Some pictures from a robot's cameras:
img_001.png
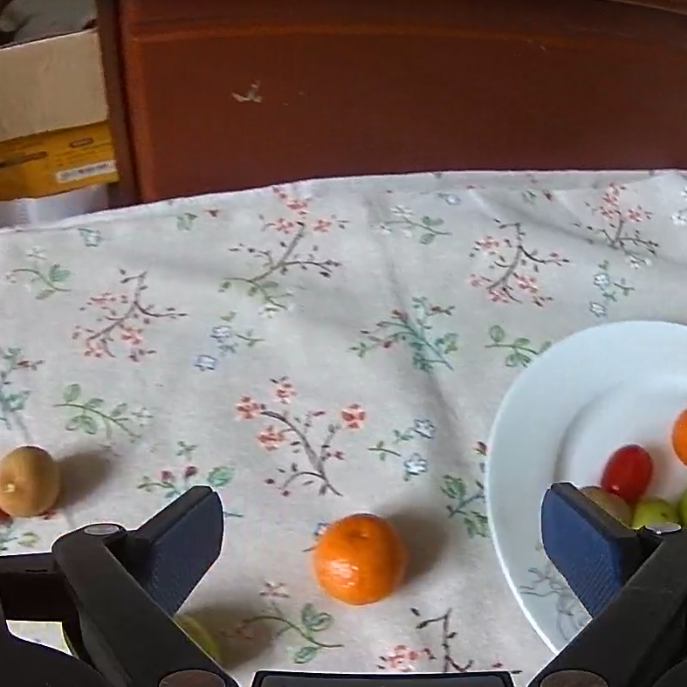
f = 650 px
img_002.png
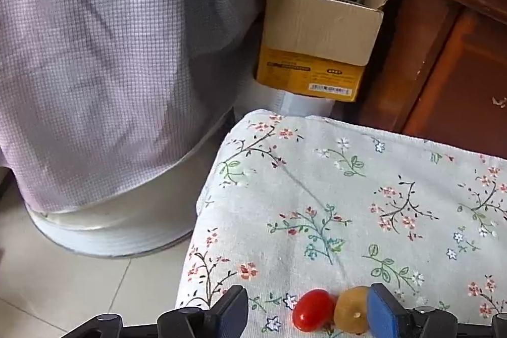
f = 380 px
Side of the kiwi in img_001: left.
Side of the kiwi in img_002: right.
